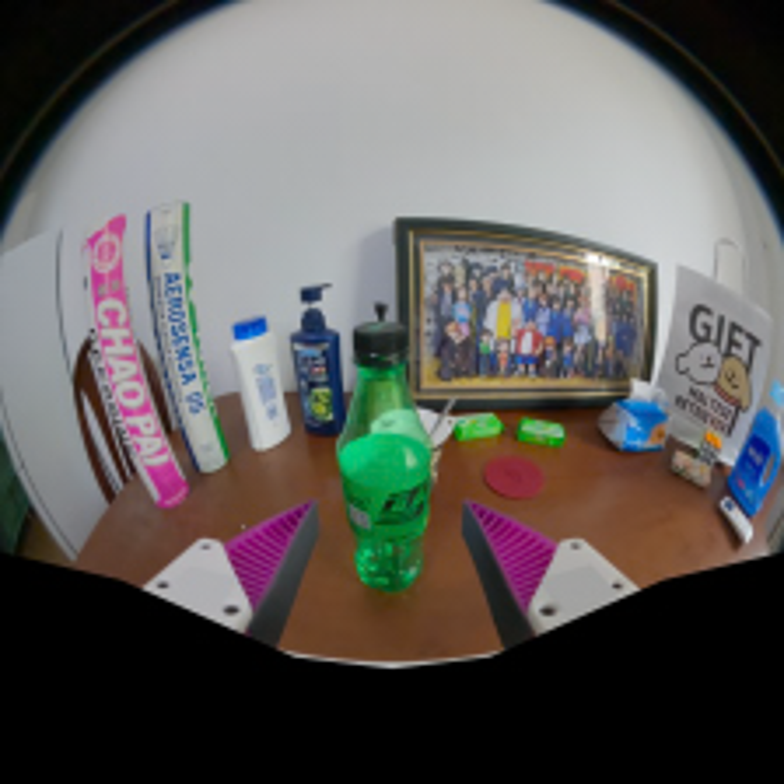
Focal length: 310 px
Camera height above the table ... 290 millimetres.
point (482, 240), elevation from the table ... 317 millimetres.
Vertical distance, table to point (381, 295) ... 203 millimetres.
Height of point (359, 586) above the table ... 0 millimetres.
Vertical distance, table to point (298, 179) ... 458 millimetres.
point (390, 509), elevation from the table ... 138 millimetres.
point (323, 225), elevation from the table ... 351 millimetres.
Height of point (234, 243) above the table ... 342 millimetres.
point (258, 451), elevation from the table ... 0 millimetres.
